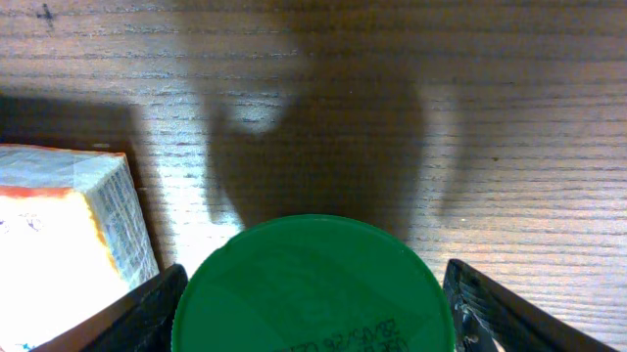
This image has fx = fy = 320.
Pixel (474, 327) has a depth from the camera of 8 cm.
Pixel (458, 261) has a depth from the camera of 9 cm.
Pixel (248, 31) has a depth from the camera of 8 cm.
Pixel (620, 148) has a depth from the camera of 9 cm.
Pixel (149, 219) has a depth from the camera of 11 cm.
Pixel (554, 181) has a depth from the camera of 10 cm.
